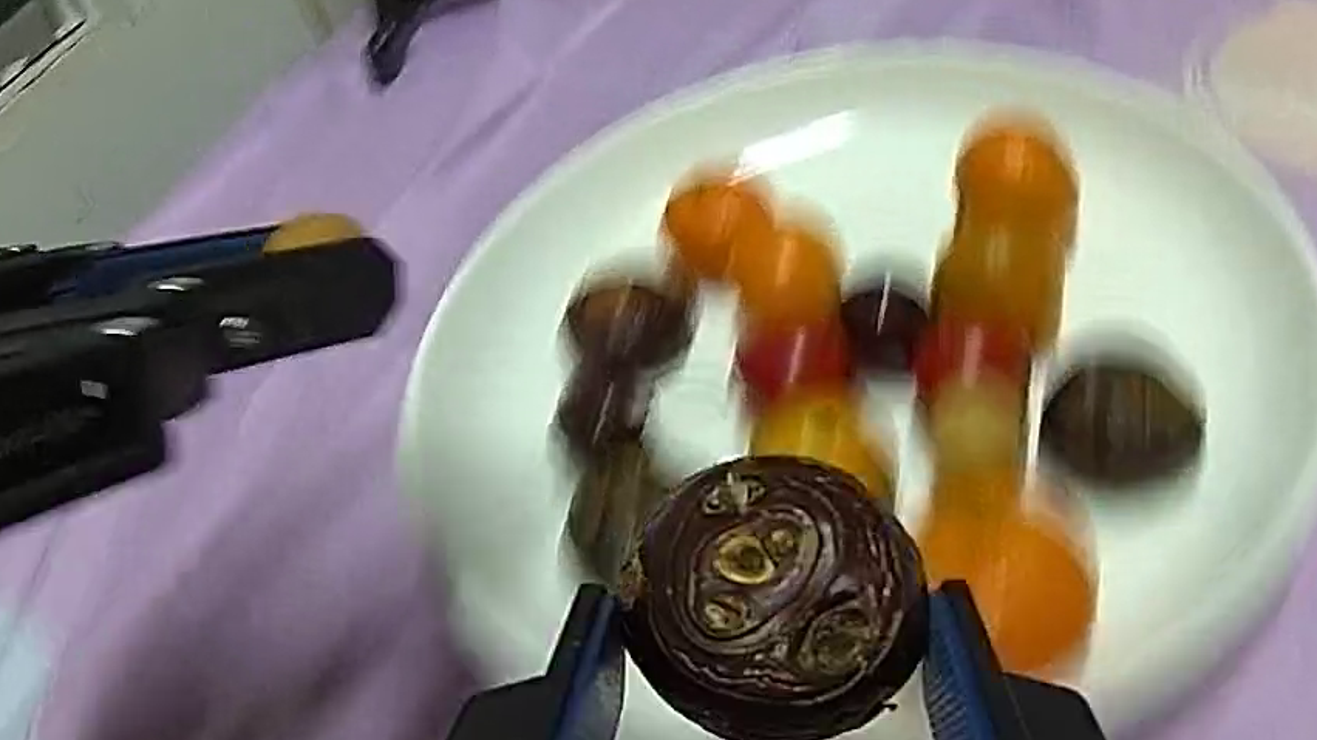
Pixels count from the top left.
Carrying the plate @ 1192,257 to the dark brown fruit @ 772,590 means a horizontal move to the left in the frame.
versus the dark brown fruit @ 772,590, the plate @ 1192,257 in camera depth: farther
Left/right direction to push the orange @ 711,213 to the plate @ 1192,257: right.
